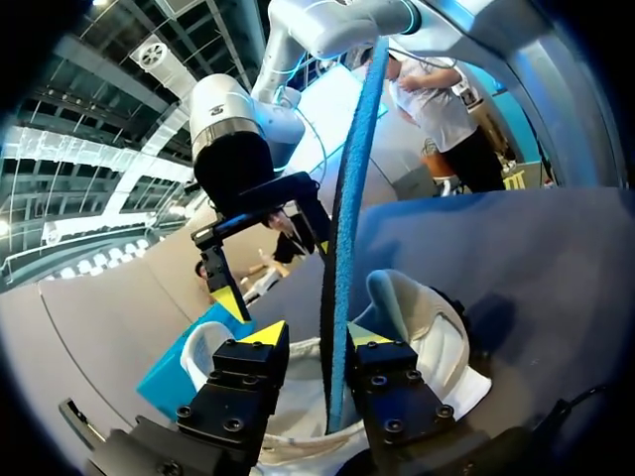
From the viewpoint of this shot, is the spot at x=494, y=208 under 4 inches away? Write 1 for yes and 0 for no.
0
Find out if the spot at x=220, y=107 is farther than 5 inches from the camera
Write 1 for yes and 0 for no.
1
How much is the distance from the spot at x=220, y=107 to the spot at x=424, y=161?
Approx. 66.7 inches
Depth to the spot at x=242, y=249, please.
Approx. 92.0 inches
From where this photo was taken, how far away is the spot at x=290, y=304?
Approx. 23.0 inches
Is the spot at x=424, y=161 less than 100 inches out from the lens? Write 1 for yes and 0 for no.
1
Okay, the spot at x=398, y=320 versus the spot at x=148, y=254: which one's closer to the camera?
The spot at x=398, y=320
